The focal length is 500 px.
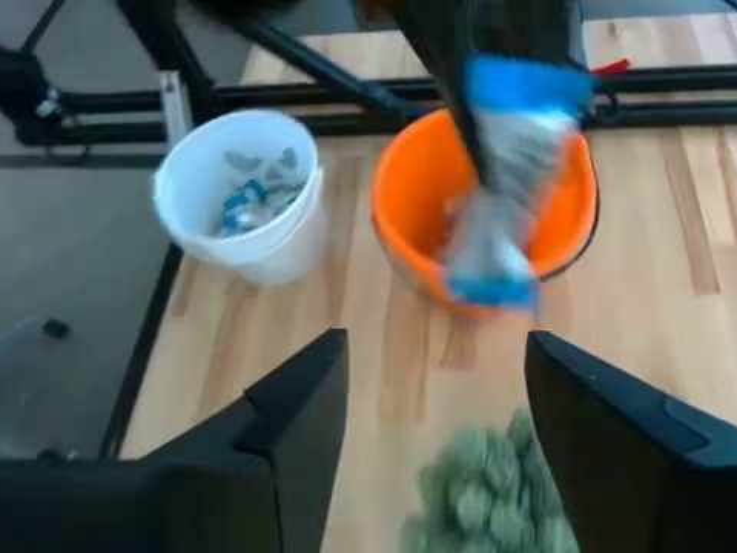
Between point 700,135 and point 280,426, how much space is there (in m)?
0.604

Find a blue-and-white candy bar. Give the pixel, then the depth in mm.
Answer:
(502, 169), 135 mm

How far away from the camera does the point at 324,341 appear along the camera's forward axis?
9.8 cm

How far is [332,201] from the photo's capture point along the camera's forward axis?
21.99 inches

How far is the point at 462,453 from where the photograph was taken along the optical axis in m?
0.298

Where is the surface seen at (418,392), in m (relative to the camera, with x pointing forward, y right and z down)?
(0.441, 0.045, 0.103)

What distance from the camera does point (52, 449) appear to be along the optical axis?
137.0 centimetres

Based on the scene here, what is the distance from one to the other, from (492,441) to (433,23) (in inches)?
10.14

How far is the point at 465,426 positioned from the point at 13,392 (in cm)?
153.3

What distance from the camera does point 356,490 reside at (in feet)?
1.353

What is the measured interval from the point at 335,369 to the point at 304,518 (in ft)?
0.078

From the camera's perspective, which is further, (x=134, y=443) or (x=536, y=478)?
(x=134, y=443)

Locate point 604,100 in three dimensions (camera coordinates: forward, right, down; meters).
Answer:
(0.541, 0.266, -0.198)

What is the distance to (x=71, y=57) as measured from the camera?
84.97 inches

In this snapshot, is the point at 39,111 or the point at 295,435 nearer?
the point at 295,435

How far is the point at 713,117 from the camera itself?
0.505m

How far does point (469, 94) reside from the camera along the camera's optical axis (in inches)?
5.20

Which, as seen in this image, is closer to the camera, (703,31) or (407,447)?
(407,447)
